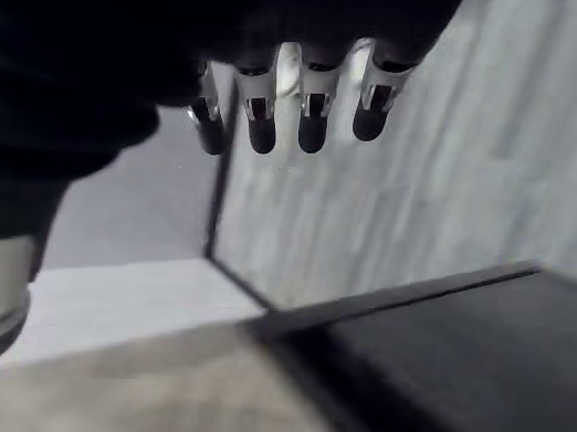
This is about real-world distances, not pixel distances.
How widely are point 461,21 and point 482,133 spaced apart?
210mm

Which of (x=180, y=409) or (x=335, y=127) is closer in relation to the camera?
(x=180, y=409)

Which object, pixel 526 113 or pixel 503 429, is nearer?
pixel 503 429

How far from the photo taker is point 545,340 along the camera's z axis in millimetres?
293

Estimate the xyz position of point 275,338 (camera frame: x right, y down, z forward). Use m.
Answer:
(-0.008, 0.077, 0.205)

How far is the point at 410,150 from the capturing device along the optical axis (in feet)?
2.312

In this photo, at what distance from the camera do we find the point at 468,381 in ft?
0.667

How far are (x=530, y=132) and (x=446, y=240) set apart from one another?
0.715 feet

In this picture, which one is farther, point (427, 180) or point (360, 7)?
point (427, 180)

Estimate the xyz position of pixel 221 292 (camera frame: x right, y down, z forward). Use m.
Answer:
(-0.235, 0.266, 1.136)

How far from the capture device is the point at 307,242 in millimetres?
883

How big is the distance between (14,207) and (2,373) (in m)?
0.087

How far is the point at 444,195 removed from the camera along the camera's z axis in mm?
660

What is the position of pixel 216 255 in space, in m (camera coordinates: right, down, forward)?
(-0.258, 0.140, 1.158)

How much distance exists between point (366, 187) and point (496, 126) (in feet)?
0.842

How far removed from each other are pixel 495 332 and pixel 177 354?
264mm

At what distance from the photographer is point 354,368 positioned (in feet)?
0.625

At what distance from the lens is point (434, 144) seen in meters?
0.673

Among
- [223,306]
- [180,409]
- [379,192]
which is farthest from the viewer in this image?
[223,306]

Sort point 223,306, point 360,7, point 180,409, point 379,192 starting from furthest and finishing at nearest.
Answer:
point 223,306, point 379,192, point 180,409, point 360,7

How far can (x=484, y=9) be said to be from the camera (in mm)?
622

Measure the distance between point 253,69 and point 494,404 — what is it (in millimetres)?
209

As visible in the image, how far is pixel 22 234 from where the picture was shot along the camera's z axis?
94mm
